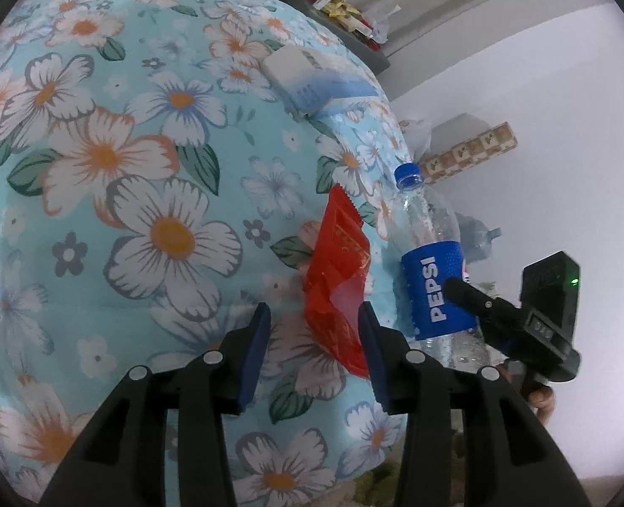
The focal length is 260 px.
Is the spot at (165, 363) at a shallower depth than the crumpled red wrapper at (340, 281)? yes
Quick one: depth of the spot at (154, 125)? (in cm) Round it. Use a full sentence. The distance between the lens and the spot at (154, 125) is 11 cm.
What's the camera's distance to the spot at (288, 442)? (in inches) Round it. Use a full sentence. Measured from the camera, the spot at (288, 442) is 4 in away.
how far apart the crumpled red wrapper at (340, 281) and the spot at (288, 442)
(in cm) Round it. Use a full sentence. The spot at (288, 442) lies at a distance from the crumpled red wrapper at (340, 281) of about 9 cm.
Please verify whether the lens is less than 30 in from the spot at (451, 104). no
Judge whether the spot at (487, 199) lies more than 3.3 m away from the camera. no
